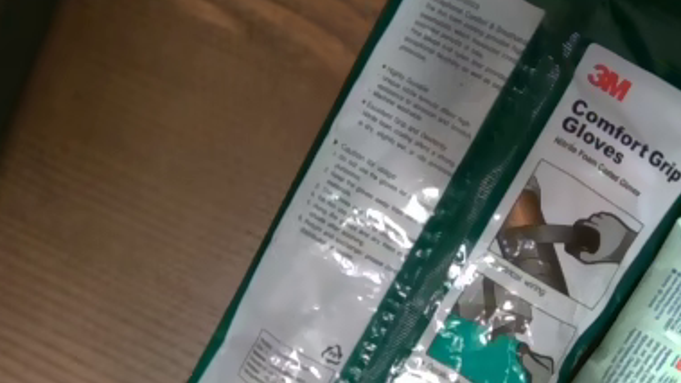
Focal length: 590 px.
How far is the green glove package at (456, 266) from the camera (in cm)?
22.7
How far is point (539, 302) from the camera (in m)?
0.22
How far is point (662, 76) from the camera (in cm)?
21.4
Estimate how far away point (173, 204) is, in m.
0.24
